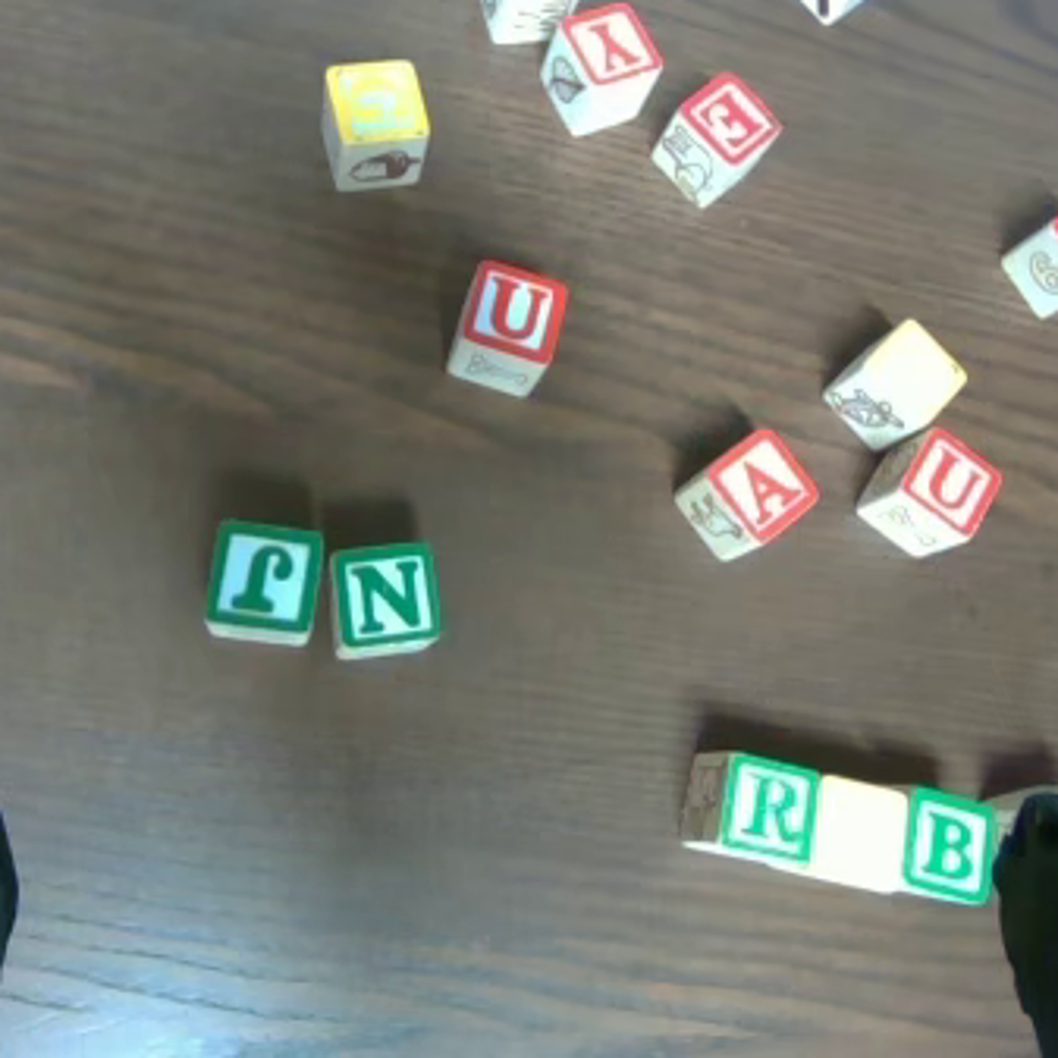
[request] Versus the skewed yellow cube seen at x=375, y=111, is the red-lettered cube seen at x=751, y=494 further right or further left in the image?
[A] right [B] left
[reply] [A]
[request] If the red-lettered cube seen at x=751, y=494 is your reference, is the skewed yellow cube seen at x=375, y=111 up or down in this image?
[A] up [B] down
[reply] [A]
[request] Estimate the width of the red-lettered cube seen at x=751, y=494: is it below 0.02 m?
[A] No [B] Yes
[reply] [A]
